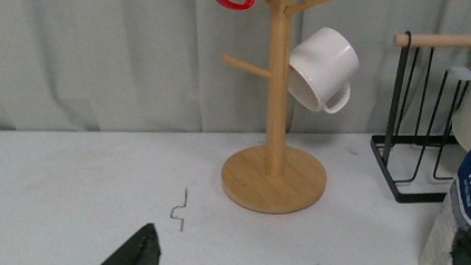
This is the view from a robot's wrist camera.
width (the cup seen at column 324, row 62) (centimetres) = 7.1
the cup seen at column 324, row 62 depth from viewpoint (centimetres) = 46.9
